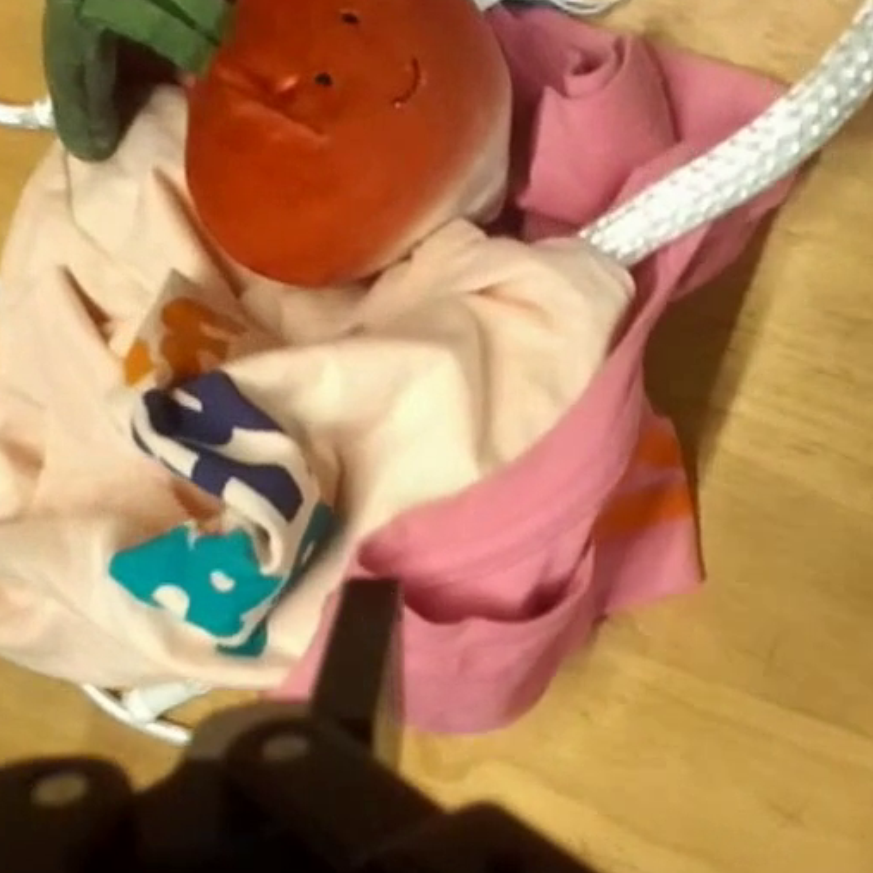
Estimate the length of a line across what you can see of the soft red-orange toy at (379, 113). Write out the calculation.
True size ≈ 7.2 cm
Edge pixels: (190, 113), (510, 113)
Size in pixels = 510 - 190 = 320 px
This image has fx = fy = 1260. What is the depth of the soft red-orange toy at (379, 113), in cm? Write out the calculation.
Depth = focal length · true size / size in pixels = 1260 · 7.2 / 320 = 28.4 cm
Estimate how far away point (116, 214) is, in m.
0.350
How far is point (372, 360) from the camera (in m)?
0.272
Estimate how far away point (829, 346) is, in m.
0.339
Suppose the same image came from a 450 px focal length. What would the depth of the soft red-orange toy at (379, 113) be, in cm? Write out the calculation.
Depth = focal length · true size / size in pixels = 450 · 7.2 / 320 = 10.1 cm
